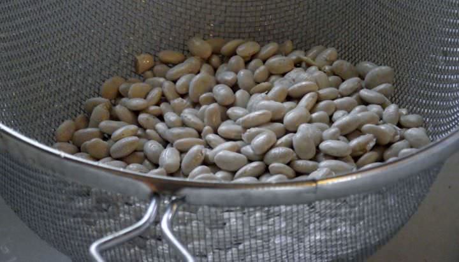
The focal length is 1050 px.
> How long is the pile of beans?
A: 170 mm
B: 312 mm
A
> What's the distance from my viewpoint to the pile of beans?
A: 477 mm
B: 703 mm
A
